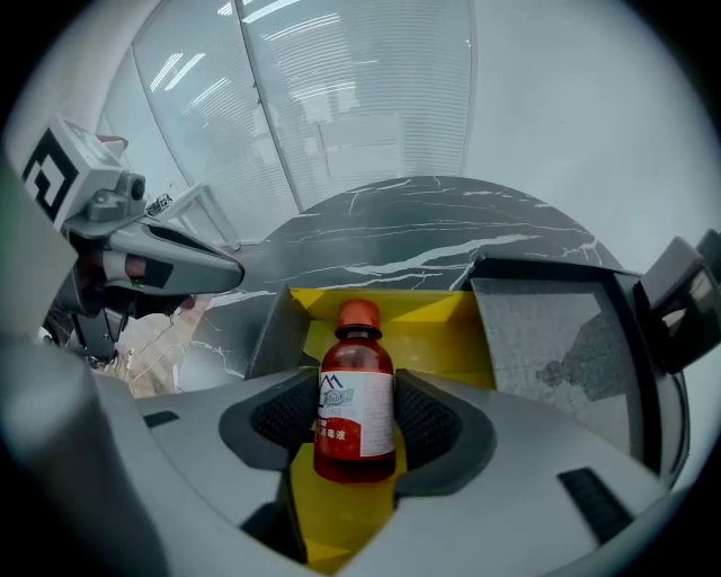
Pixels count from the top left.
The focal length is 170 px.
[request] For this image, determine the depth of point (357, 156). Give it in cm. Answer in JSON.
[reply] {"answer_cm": 62.3}
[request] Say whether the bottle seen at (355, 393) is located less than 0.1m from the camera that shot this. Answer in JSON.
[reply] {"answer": true}
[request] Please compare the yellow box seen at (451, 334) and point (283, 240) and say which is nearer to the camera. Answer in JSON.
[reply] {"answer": "yellow box seen at (451, 334)"}
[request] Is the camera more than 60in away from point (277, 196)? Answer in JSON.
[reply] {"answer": false}
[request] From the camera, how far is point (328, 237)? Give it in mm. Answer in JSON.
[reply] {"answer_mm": 235}
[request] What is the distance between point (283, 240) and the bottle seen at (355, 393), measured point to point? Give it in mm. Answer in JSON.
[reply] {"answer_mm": 244}
